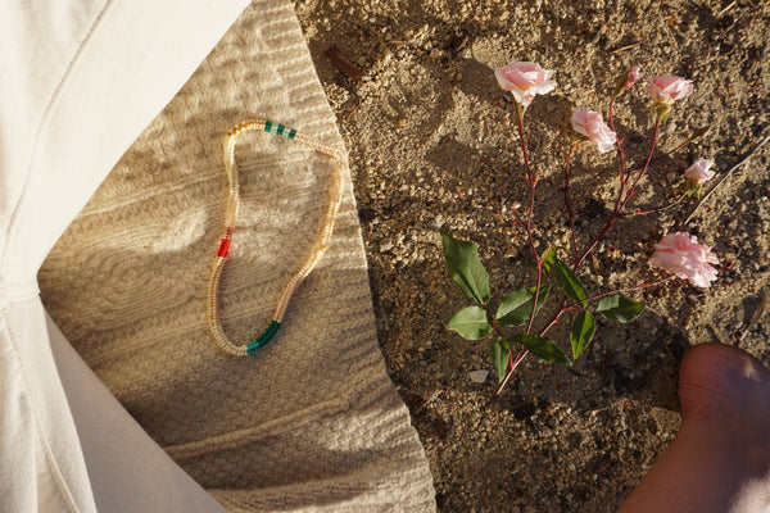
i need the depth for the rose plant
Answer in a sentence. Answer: The camera is separated from the rose plant by 455 mm.
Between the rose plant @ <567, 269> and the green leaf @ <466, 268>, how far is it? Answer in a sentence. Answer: The green leaf @ <466, 268> and the rose plant @ <567, 269> sit about 73 mm from each other.
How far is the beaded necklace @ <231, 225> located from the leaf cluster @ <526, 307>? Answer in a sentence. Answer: The straight-line distance between the beaded necklace @ <231, 225> and the leaf cluster @ <526, 307> is 223 mm.
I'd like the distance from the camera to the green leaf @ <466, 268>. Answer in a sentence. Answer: The distance from the camera to the green leaf @ <466, 268> is 442 mm.
